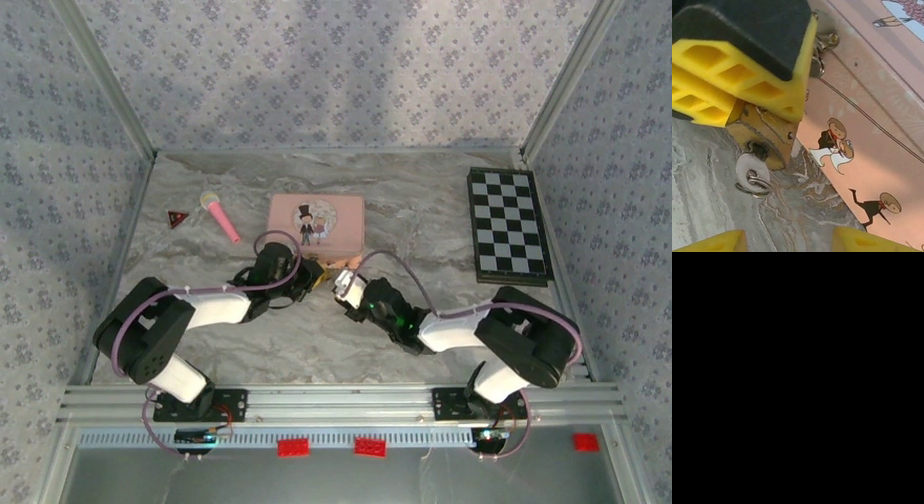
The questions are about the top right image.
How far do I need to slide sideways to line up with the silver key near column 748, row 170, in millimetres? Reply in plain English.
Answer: Seen from the wrist camera, the silver key near column 748, row 170 is offset from the fingertips by 15 millimetres to the left.
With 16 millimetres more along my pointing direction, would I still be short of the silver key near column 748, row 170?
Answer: yes
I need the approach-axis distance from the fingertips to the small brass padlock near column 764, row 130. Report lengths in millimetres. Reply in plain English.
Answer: To be level with the small brass padlock near column 764, row 130, the gripper must still advance 31 millimetres.
